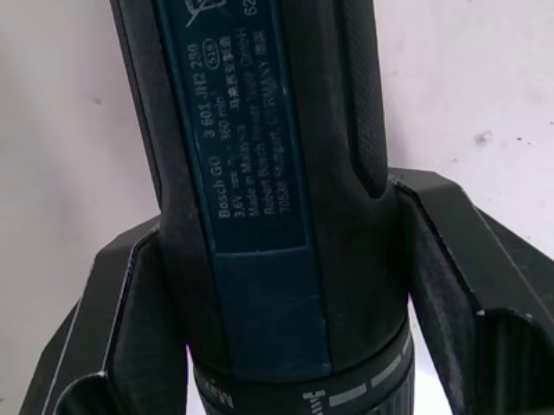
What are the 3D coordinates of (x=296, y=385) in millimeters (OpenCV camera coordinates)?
(3, 26, 81)

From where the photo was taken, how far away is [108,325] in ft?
0.22

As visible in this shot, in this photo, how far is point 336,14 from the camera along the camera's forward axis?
0.07m

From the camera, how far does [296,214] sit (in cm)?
7.1

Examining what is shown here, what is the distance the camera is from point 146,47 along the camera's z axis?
0.218 ft

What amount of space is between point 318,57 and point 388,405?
0.181ft

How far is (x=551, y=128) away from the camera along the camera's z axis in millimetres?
118

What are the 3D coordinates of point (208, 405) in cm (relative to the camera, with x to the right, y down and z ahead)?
(-1.1, 3.3, 9.1)

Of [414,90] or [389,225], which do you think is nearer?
[389,225]

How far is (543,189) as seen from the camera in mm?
122

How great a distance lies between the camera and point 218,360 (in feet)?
0.27

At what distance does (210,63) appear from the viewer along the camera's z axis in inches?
2.56

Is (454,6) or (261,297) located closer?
(261,297)

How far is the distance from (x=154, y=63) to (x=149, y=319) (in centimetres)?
3.5

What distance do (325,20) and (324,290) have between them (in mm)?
36

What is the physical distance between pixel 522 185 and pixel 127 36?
0.09 metres

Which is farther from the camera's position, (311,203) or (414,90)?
(414,90)

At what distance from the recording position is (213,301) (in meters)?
0.08

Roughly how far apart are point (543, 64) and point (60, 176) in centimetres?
11.5

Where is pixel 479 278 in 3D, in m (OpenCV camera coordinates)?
(0.024, 0.008, 0.066)
